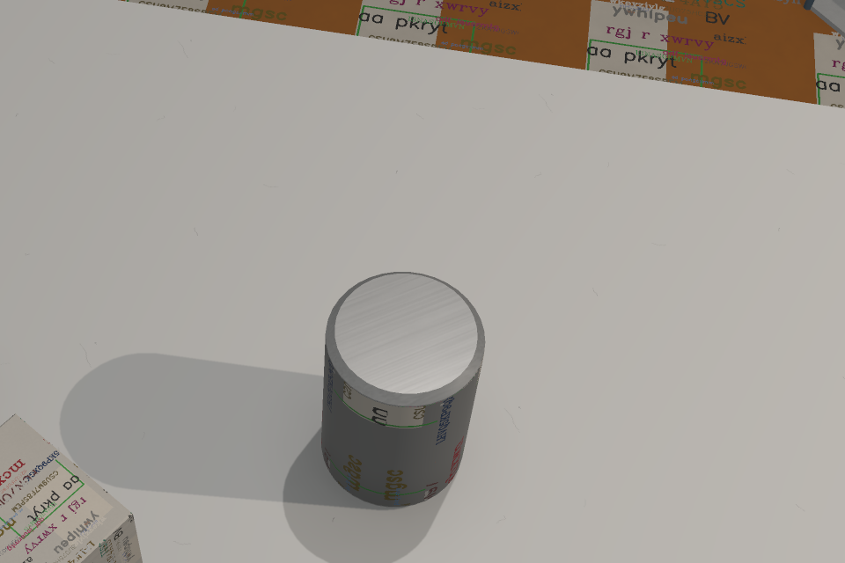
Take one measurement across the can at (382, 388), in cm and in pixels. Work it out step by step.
Real size: about 7.2 cm
Edge pixels: (323, 386), (475, 392)
Apparent size = sqrt((475 - 323)^2 + (392 - 386)^2) = 152 px
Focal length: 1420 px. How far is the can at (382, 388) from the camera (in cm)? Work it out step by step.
Distance = focal length * real size / apparent size = 1420 * 7.2 / 152 = 67.3 cm
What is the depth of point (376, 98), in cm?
88.2
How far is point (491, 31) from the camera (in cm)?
216.6
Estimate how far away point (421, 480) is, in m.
0.699
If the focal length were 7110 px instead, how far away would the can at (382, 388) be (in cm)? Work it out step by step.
Distance = focal length * real size / apparent size = 7110 * 7.2 / 152 = 336.8 cm
